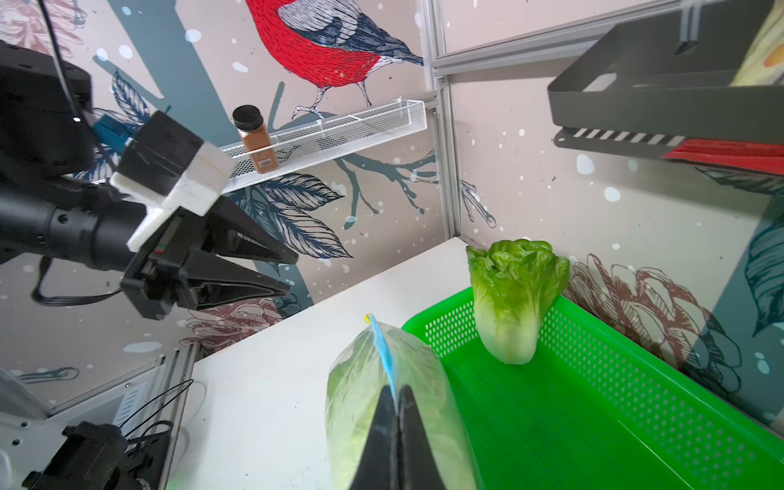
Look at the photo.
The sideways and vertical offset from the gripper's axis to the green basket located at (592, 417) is 263 mm to the right and 270 mm down.
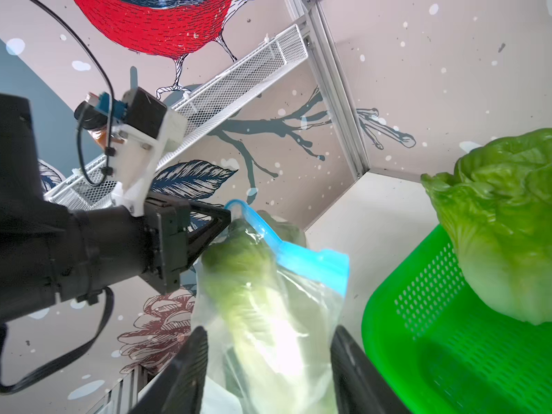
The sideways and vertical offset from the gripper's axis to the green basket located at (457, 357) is 221 mm to the right and 182 mm down.
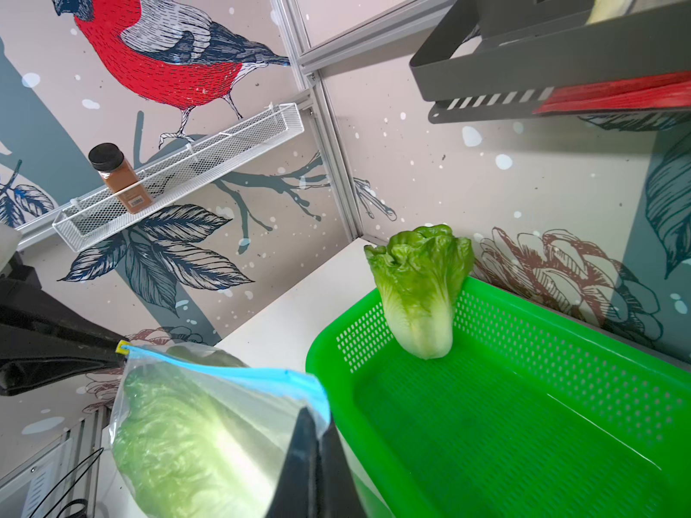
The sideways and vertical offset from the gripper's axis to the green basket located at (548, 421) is 275 mm to the right and 226 mm down.
